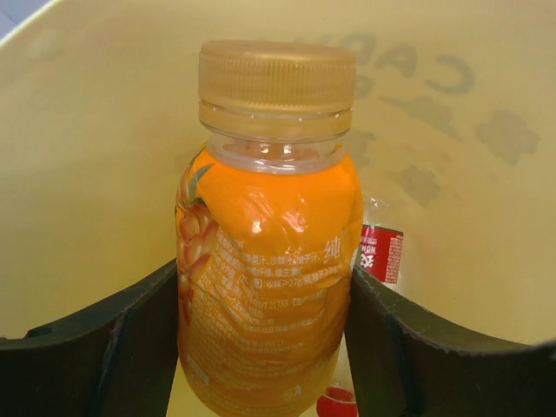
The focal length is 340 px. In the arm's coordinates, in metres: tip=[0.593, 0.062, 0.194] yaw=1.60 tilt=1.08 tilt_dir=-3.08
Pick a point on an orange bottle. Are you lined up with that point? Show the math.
Orange bottle: at (269, 206)
Where the gripper would land if lowered vertically: (264, 267)
Offset right in the image ≈ 0.007 m
Offset up in the image ≈ 0.010 m
Image right, in the arm's axes = (cos(yaw), sin(yaw)) = (cos(1.60), sin(1.60)) = (-0.029, 1.000)
Image up, in the arm's axes = (-sin(yaw), cos(yaw)) = (-1.000, -0.029)
Move = offset right × image right + offset up × image up = 0.007 × (-0.029, 1.000) + 0.010 × (-1.000, -0.029) = (-0.010, 0.007) m
Goal = tip + move = (0.593, 0.062) + (-0.010, 0.007) = (0.583, 0.069) m
Length of the move = √((-0.010)² + 0.007²) = 0.012 m
Lined up (within 0.02 m)? 0.012 < 0.02, so yes
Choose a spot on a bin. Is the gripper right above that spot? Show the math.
Bin: at (454, 125)
Where the gripper would land if lowered vertically: (264, 267)
Offset right in the image ≈ 0.090 m
Offset up in the image ≈ 0.068 m
Image right, in the arm's axes = (cos(yaw), sin(yaw)) = (cos(1.60), sin(1.60)) = (-0.029, 1.000)
Image up, in the arm's axes = (-sin(yaw), cos(yaw)) = (-1.000, -0.029)
Move = offset right × image right + offset up × image up = 0.090 × (-0.029, 1.000) + 0.068 × (-1.000, -0.029) = (-0.071, 0.088) m
Goal = tip + move = (0.593, 0.062) + (-0.071, 0.088) = (0.522, 0.150) m
Length of the move = √((-0.071)² + 0.088²) = 0.113 m
Lined up (within 0.02 m)? 0.113 ≥ 0.02, so no
